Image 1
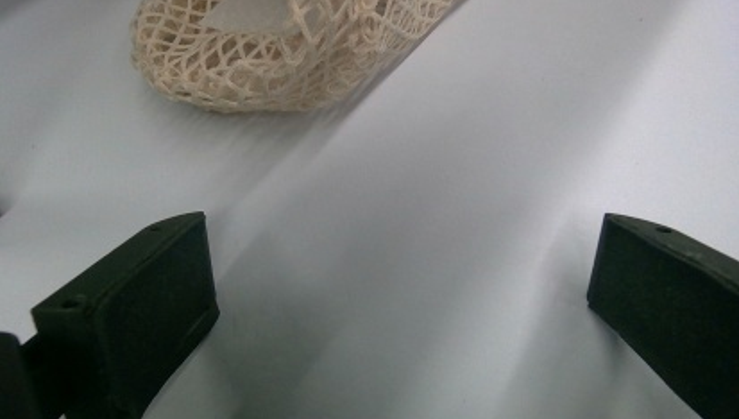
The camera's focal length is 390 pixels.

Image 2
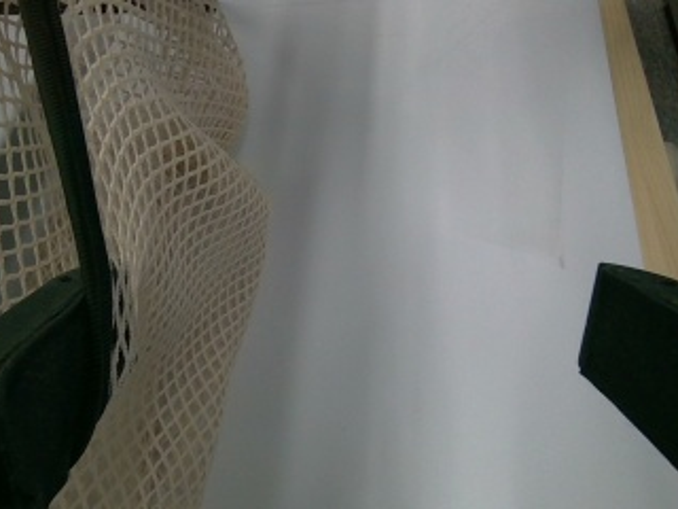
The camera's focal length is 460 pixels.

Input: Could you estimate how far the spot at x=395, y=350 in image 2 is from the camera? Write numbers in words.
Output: Twenty-one centimetres.
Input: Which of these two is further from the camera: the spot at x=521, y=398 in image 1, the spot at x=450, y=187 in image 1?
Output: The spot at x=450, y=187 in image 1.
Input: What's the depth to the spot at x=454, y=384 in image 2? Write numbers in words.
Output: Twenty centimetres.
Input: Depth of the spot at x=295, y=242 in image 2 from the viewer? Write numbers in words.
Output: Twenty-four centimetres.
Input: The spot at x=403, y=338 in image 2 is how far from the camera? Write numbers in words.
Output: Twenty-one centimetres.
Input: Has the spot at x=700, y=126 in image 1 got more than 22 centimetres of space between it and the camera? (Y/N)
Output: N.
